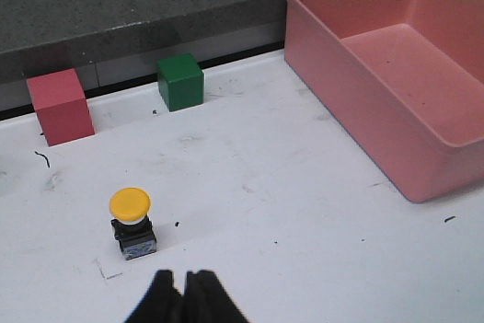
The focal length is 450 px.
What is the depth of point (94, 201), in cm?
50.9
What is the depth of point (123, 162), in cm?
54.4
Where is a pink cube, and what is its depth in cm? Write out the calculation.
Pixel: (57, 96)
Opposite edges: (51, 74), (70, 140)
Size in the image = √((70 − 51)² + (140 − 74)²) = 69 px
Real size ≈ 8.1 cm
Distance from the camera = focal length × real size ÷ size in the image = 450 × 8.1 ÷ 69 = 52.8 cm
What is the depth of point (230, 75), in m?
0.638
